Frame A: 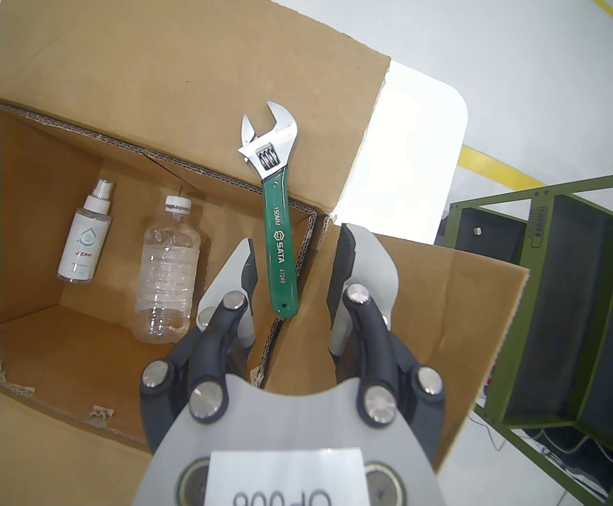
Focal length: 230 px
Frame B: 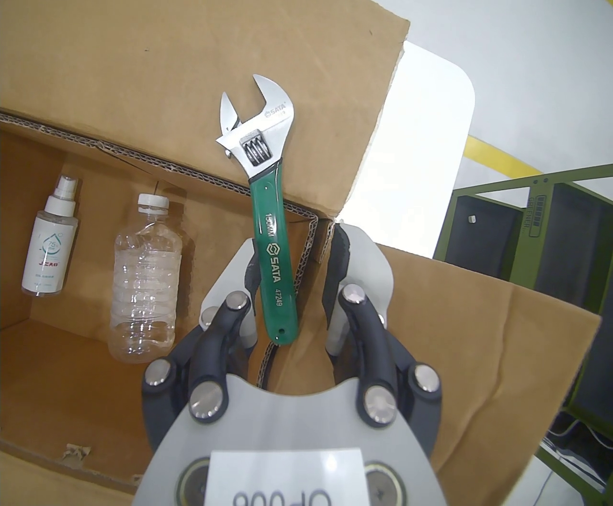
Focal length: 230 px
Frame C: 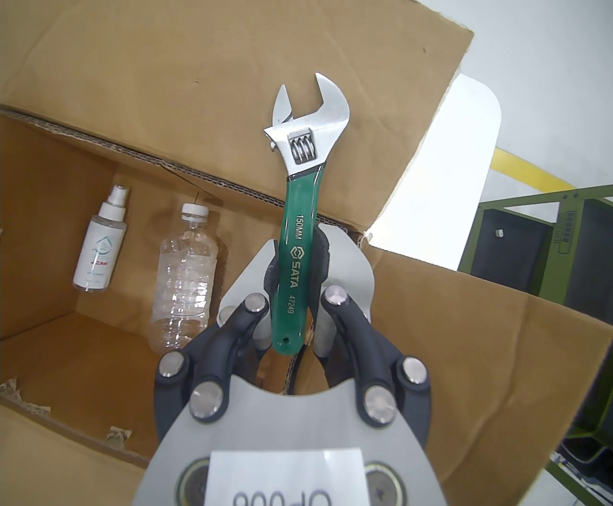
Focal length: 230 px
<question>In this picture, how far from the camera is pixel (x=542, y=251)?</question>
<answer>85.6 cm</answer>
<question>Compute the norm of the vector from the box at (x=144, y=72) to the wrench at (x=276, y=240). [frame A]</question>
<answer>14.7 cm</answer>
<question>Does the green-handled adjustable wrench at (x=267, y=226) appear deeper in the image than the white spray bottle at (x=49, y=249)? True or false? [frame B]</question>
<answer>false</answer>
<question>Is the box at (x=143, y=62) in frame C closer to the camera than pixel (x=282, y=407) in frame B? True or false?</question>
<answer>false</answer>
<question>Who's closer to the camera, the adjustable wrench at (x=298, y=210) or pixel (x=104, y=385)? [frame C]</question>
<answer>the adjustable wrench at (x=298, y=210)</answer>
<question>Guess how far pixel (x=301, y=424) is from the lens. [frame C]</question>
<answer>5.4 cm</answer>
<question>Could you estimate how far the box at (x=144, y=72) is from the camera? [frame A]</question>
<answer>14.8 cm</answer>
